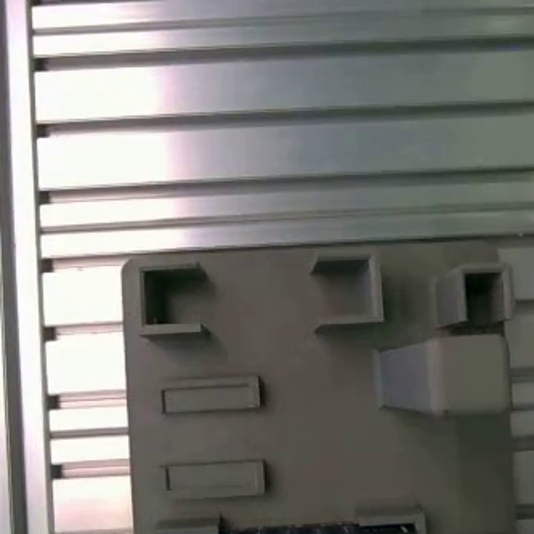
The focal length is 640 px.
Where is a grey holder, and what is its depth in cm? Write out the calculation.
Location: (475, 297)
Opposite edges: (433, 296), (512, 293)
Size in pixels = sqrt((512 - 433)**2 + (296 - 293)**2) = 79 px
Physical size ~ 4.3 cm
Distance = focal length * physical size / size in pixels = 640 * 4.3 / 79 = 34.8 cm
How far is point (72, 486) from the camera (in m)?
0.366
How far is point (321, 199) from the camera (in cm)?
37.3
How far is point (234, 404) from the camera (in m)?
0.352
